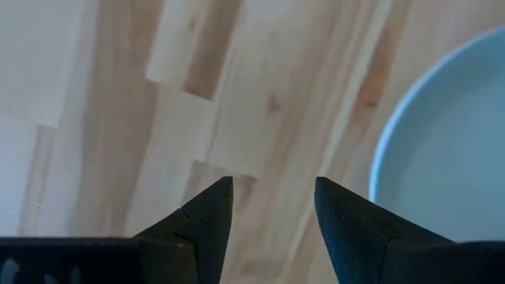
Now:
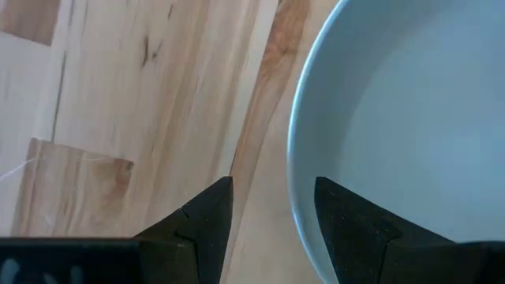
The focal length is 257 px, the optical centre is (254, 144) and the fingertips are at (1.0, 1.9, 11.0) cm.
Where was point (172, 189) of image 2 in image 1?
[280, 199]
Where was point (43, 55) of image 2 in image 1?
[207, 107]
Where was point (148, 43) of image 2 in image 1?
[275, 99]
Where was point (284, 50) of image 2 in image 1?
[367, 104]
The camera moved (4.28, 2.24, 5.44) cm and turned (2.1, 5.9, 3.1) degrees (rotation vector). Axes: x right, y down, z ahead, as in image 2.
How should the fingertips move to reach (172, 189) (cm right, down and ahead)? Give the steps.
Same point in image 1: (280, 199)
Lens distortion: small
Corrected for the turn = (280, 199) rotated by (-2.1, -5.9, -3.1) degrees = (257, 208)
Parallax in x = 257 − 172 = 85 px
Pixels from centre = 257 − 254 = 3 px
Depth = (focal length × move right − pixels from centre × move ahead) ÷ parallax = (257 × 4.28 − 3 × 5.44) ÷ 85 = (1099.96 − 16.32) ÷ 85 = 1083.64 ÷ 85 = 12.7 cm
Right of the camera = (x − centre x) × depth ÷ focal length = (172 − 254) × 12.7 ÷ 257 = -4.1 cm
Down from the camera = (y − centre y) × depth ÷ focal length = (189 − 144) × 12.7 ÷ 257 = 2.2 cm
Offset = (right, down, depth) − fingertips = (-4.1, 2.2, 12.7) − (1.0, 1.9, 11.0) = (-5.1, 0.3, 1.7) cm
Would closing now pinch that exact spot? no
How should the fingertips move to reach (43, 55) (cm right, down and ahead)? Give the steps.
Same point in image 1: (207, 107)
Lens distortion: small
Corrected for the turn = (207, 107) rotated by (-2.1, -5.9, -3.1) degrees = (178, 119)
Parallax in x = 178 − 43 = 135 px
Pixels from centre = 178 − 254 = -76 px
Depth = (focal length × move right − pixels from centre × move ahead) ÷ parallax = (257 × 4.28 − (-76) × 5.44) ÷ 135 = (1099.96 − (-413.44)) ÷ 135 = 1513.4 ÷ 135 = 11.2 cm
Right of the camera = (x − centre x) × depth ÷ focal length = (43 − 254) × 11.2 ÷ 257 = -9.2 cm
Down from the camera = (y − centre y) × depth ÷ focal length = (55 − 144) × 11.2 ÷ 257 = -3.9 cm
Offset = (right, down, depth) − fingertips = (-9.2, -3.9, 11.2) − (1.0, 1.9, 11.0) = (-10.2, -5.8, 0.2) cm
Would closing now pinch that exact spot? no
